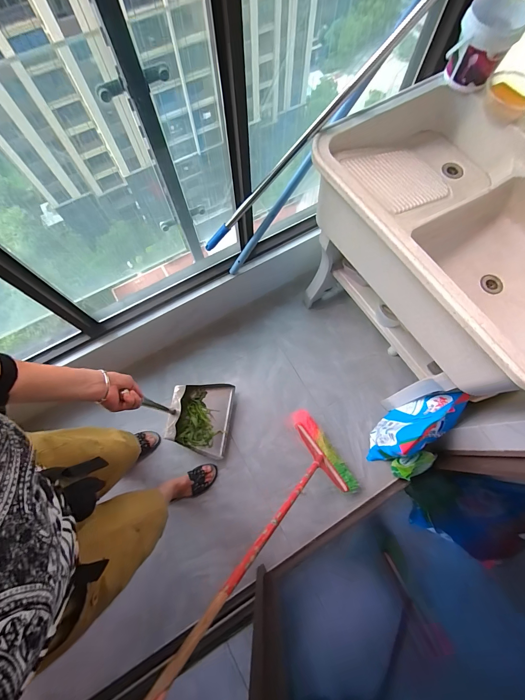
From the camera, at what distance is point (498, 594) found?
1029mm

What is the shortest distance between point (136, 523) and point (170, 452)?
2.020ft

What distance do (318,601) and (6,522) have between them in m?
1.207

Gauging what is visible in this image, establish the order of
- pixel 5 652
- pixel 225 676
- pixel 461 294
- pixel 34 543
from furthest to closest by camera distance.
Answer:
pixel 225 676 > pixel 461 294 > pixel 34 543 > pixel 5 652

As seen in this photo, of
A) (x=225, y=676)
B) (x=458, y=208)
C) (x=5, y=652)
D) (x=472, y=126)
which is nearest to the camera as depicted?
(x=5, y=652)

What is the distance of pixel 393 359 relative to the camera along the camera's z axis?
1403mm

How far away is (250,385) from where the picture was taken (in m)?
1.377

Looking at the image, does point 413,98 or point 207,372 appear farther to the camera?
point 207,372

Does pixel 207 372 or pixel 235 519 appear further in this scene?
pixel 207 372

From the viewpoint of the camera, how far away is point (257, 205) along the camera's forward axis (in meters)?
1.222

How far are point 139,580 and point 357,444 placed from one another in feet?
3.311

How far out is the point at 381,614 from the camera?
3.247 feet

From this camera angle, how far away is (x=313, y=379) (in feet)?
4.506

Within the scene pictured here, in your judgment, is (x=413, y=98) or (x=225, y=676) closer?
(x=413, y=98)

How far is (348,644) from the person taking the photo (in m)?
0.987

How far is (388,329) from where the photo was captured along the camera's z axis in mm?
1145

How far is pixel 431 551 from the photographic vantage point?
116.9 centimetres

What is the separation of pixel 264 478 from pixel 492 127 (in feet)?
4.520

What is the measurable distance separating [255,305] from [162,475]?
87.1cm

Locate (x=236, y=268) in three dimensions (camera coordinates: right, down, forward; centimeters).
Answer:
(-10.6, -33.1, 121.6)

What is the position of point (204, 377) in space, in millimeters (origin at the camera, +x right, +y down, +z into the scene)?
(-269, 128, 1380)

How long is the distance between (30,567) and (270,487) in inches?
41.92

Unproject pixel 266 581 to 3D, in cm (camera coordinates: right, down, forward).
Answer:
(1.3, 86.8, 110.7)
